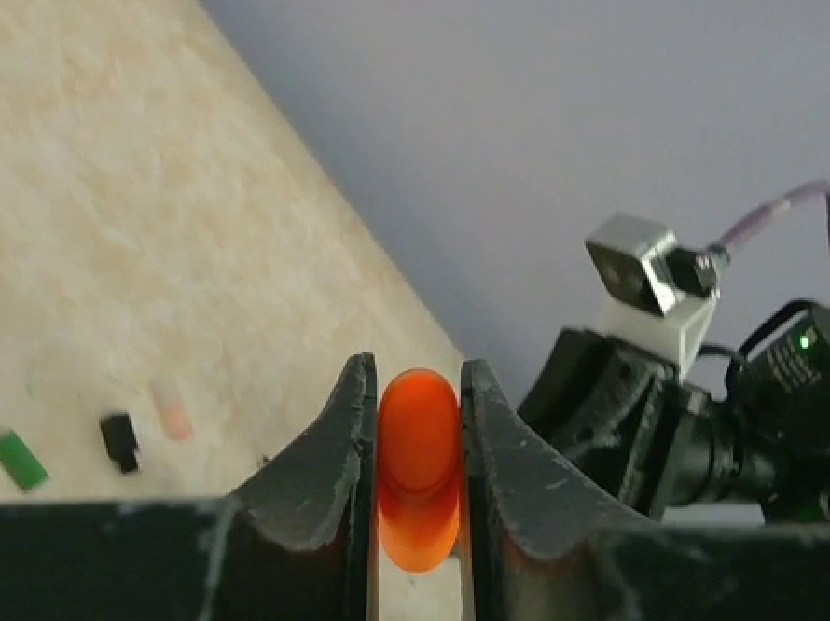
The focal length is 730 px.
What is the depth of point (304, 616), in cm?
5.0
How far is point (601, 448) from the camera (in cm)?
32.3
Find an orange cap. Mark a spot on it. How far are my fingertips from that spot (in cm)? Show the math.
Where the fingertips would meet: at (426, 376), depth ≈ 14.9 cm
Orange cap: at (416, 470), depth ≈ 12.3 cm
Forward = object depth − fingertip depth = 12.3 − 14.9 = -2.6 cm
Right of the fingertips ≈ -0.2 cm
Down from the fingertips ≈ 1.3 cm
Distance = √(forward² + right² + down²) = √((-2.6)² + (-0.2)² + 1.3²) = 2.9 cm
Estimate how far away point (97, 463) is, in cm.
39.5
